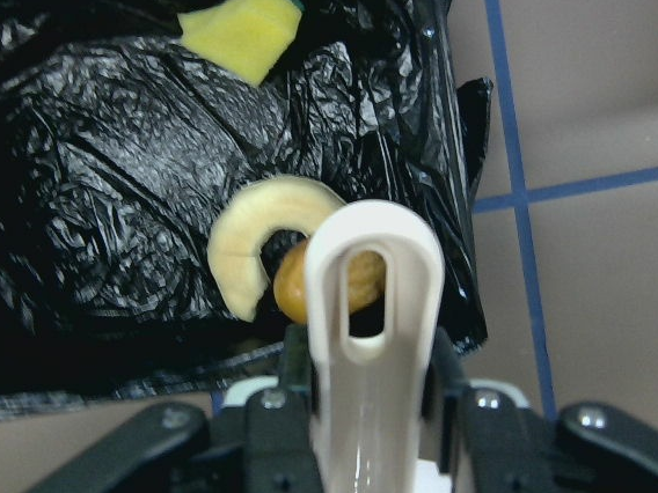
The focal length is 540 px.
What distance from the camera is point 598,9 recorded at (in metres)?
0.368

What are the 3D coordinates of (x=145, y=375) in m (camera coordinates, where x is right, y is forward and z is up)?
(-0.122, 0.356, -0.086)

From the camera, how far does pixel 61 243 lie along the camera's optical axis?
0.369 meters

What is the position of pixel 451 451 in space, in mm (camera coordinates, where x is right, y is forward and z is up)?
(27, 119, -45)

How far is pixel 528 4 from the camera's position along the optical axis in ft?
1.206

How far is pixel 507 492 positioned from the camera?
0.264 ft

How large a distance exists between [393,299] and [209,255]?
25.1 centimetres

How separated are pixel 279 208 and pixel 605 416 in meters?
0.274

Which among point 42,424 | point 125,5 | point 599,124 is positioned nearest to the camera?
point 125,5

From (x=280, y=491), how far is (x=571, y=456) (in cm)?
5.8

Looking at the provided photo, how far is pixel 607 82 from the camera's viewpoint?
1.228ft

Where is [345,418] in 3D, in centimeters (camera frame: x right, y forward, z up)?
(0.5, 15.8, -5.0)

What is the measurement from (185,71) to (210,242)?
0.117m

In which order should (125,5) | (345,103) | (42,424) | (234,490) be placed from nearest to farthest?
(234,490) < (125,5) < (345,103) < (42,424)

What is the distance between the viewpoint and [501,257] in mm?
392

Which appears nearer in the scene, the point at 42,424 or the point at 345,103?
the point at 345,103

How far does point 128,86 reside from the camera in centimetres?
36.0

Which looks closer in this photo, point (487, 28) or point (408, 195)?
point (408, 195)

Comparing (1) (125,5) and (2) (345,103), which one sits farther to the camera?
(2) (345,103)

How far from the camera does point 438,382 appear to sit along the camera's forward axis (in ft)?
0.408

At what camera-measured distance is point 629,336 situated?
0.385 meters

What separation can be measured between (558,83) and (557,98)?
0.41 inches

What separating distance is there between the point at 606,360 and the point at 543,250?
0.091m
